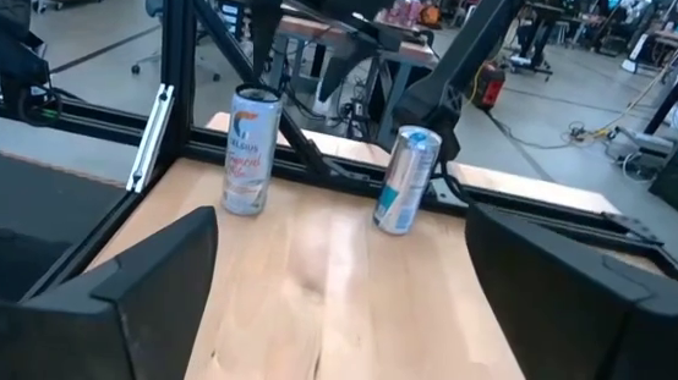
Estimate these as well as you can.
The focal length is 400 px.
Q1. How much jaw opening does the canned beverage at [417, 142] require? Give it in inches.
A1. 2.0

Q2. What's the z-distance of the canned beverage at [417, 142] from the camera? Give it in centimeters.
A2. 46.8

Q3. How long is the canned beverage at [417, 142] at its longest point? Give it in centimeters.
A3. 13.8

